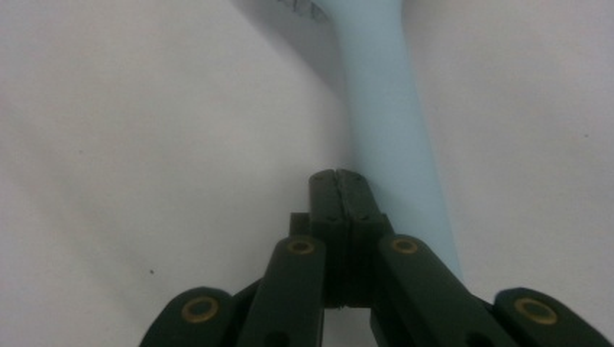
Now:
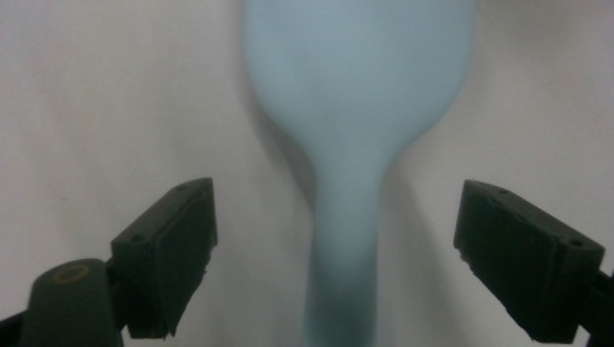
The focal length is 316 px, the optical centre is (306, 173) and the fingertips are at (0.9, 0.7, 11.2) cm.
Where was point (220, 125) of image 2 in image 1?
[223, 34]
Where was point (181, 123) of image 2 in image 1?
[183, 43]
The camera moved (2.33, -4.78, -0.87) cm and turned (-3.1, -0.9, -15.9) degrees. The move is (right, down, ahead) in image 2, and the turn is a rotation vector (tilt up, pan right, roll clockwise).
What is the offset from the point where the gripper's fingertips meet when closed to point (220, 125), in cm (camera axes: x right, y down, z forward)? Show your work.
Same point in image 1: (223, 34)
Lens distortion: small
With the camera's turn undone = (223, 34) rotated by (3.1, 0.9, 15.9) degrees = (271, -4)
Disparity in y = -4 - 125 = -129 px
Pixels from centre = -4 - 173 = -177 px
Depth = (focal length * move down - pixels from centre * move ahead) / disparity = (316 * (-4.78) - (-177) * (-0.87)) / (-129) = (-1510.48 - 153.99) / (-129) = -1664.47 / (-129) = 12.9 cm
Right of the camera = (x - centre x) * depth / focal length = (220 - 306) * 12.9 / 316 = -3.5 cm
Down from the camera = (y - centre y) * depth / focal length = (125 - 173) * 12.9 / 316 = -2.0 cm
From the fingertips = (right, down, depth) - fingertips = (-3.5, -2.0, 12.9) - (0.9, 0.7, 11.2) = (-4.4, -2.7, 1.7) cm
Between the fingers? no
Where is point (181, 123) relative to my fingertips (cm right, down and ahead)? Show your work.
Same point in image 1: (183, 43)
Lens distortion: small
With the camera's turn undone = (183, 43) rotated by (3.1, 0.9, 15.9) degrees = (229, -6)
Disparity in y = -6 - 123 = -129 px
Pixels from centre = -6 - 173 = -179 px
Depth = (focal length * move down - pixels from centre * move ahead) / disparity = (316 * (-4.78) - (-179) * (-0.87)) / (-129) = (-1510.48 - 155.73) / (-129) = -1666.21 / (-129) = 12.9 cm
Right of the camera = (x - centre x) * depth / focal length = (181 - 306) * 12.9 / 316 = -5.1 cm
Down from the camera = (y - centre y) * depth / focal length = (123 - 173) * 12.9 / 316 = -2.0 cm
From the fingertips = (right, down, depth) - fingertips = (-5.1, -2.0, 12.9) - (0.9, 0.7, 11.2) = (-6.0, -2.7, 1.7) cm
Between the fingers? no
